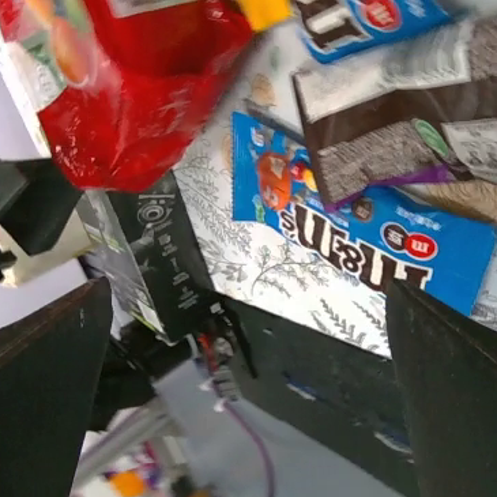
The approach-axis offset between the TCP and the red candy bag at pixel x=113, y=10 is 13.0 centimetres.
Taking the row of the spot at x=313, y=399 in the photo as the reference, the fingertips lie above it.
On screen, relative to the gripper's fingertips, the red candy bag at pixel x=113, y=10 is higher.
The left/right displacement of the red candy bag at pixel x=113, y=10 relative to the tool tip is 5.7 centimetres left.
